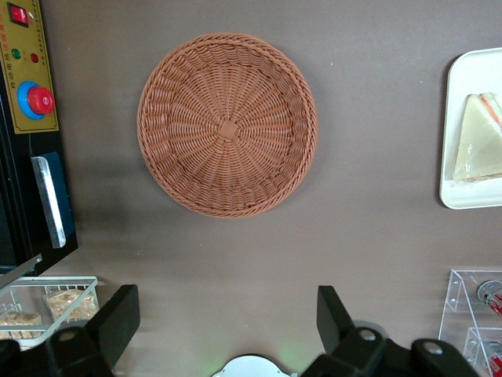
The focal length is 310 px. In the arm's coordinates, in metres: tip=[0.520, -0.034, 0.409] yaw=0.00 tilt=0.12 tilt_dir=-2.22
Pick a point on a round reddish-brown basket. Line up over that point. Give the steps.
Round reddish-brown basket: pixel (227, 117)
Where the gripper would land: (261, 164)
Error right in the picture ≈ -0.056 m
Error up in the picture ≈ 0.081 m
Picture right, in the arm's axes = (cos(yaw), sin(yaw)) = (cos(0.00), sin(0.00)) = (1.000, 0.000)
Picture up, in the arm's axes = (-sin(yaw), cos(yaw)) = (0.000, 1.000)
Move = error right · picture right + error up · picture up = -0.056 · (1.000, 0.000) + 0.081 · (0.000, 1.000) = (-0.056, 0.081) m
Target = tip + move = (0.520, -0.034) + (-0.056, 0.081) = (0.464, 0.047) m
Length of the move = √((-0.056)² + 0.081²) = 0.098 m
Lined up already (within 0.02 m)? 0.098 ≥ 0.02, so no
